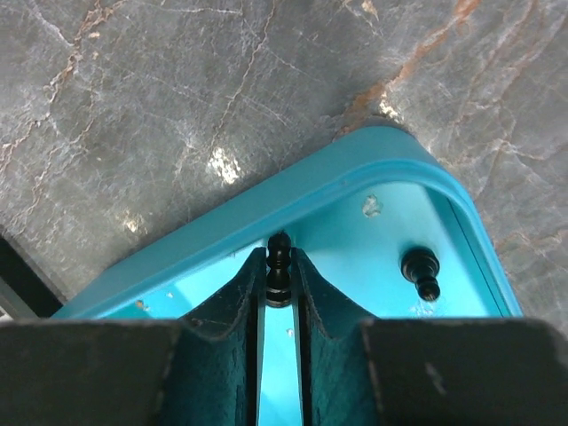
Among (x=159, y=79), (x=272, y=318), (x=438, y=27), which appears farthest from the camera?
(x=272, y=318)

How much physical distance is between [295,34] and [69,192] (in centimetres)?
12.7

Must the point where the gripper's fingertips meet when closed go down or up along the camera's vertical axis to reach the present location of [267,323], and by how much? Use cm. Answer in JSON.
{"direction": "down", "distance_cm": 3.8}

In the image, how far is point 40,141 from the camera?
0.157 meters

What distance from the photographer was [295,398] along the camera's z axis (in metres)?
0.195

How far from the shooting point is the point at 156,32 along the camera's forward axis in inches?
5.18

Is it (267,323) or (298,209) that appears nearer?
(298,209)

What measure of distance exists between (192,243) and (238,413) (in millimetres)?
64

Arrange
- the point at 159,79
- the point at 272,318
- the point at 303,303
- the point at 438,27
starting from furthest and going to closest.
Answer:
the point at 272,318 → the point at 159,79 → the point at 438,27 → the point at 303,303

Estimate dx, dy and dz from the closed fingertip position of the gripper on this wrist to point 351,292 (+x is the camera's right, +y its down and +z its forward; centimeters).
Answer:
(3.5, 1.8, 1.2)

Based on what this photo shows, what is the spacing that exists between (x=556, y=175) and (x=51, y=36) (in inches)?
8.08

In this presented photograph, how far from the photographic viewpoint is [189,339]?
3.8cm

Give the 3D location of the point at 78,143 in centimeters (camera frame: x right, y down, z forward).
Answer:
(-9.2, -3.1, 15.4)

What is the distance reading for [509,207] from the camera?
137 millimetres

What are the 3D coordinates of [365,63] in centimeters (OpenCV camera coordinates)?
(3.0, -5.4, 12.5)

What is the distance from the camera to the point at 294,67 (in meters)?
0.129

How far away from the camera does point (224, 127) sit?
0.466 ft

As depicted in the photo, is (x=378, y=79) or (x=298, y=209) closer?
(x=298, y=209)

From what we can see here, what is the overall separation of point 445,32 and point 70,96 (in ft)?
0.491

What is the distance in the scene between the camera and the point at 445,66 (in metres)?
0.122

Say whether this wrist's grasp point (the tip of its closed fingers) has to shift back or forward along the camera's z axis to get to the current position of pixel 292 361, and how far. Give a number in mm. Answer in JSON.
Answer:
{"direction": "forward", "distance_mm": 35}

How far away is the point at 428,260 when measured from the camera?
14.4cm

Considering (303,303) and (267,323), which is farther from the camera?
(267,323)

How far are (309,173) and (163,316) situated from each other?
0.122 meters

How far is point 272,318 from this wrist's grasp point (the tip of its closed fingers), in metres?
0.043

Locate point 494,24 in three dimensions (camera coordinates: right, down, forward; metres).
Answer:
(0.071, -0.063, 0.115)

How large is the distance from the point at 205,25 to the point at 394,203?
0.329 ft
